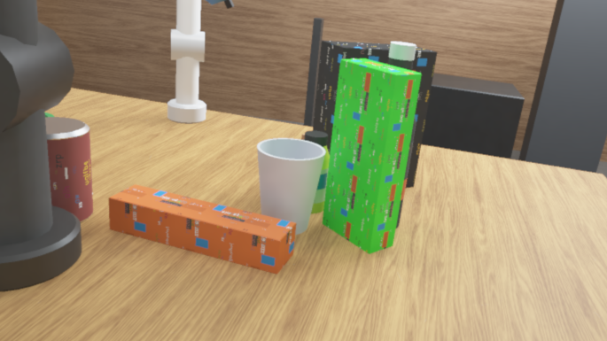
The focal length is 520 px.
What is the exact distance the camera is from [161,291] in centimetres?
49.5

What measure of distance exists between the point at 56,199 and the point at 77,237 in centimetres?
7.7

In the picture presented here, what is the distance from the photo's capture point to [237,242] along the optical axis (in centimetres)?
54.2

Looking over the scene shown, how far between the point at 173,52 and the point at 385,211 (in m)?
0.578

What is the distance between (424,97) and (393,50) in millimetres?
179

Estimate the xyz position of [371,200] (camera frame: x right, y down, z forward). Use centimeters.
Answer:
(7.7, 3.4, 57.7)

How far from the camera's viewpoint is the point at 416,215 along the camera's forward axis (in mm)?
707

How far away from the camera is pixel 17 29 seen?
433 millimetres

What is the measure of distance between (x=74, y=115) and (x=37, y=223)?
560mm

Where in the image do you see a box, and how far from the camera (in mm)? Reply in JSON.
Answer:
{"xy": [203, 228], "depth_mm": 552}

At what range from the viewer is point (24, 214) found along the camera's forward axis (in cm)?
48.3

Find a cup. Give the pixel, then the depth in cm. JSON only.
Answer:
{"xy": [289, 179], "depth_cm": 58.6}

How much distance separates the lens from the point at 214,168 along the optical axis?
2.645 ft

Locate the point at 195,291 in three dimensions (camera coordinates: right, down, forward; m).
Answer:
(-0.102, 0.115, 0.499)

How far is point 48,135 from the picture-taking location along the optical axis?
0.550 m

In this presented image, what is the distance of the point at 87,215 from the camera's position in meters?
0.608
